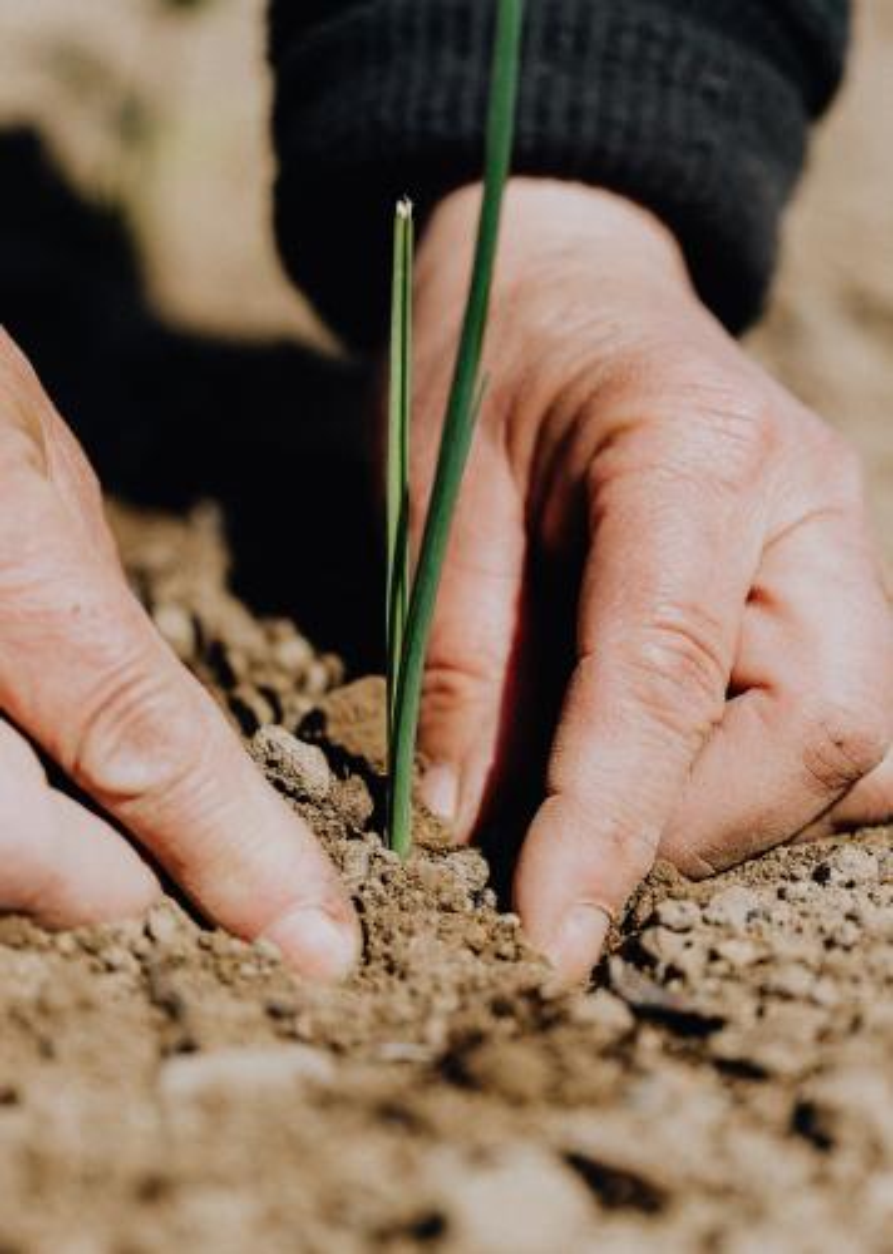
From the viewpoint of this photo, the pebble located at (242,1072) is 25.7 cm away.
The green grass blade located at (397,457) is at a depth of 30.8 cm.
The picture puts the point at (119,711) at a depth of 29.8 cm.
